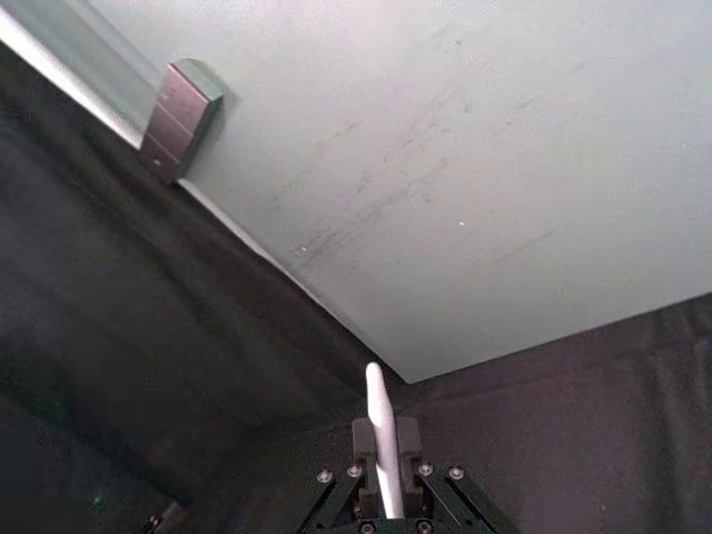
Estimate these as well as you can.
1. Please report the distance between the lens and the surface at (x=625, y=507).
Approx. 25.6 centimeters
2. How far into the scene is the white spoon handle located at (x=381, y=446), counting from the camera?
Approx. 14.8 centimeters
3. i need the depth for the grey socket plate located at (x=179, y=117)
Approx. 78.1 centimeters
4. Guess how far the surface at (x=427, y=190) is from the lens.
Approx. 71.1 centimeters
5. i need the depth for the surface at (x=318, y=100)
Approx. 69.1 centimeters
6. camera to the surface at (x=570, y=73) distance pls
Approx. 52.7 centimeters
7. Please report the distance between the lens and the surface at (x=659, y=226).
Approx. 59.5 centimeters
